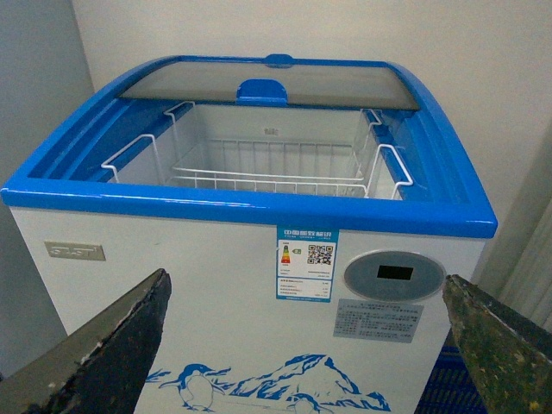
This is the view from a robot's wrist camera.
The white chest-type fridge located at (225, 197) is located ten inches from the end effector's fingertips.
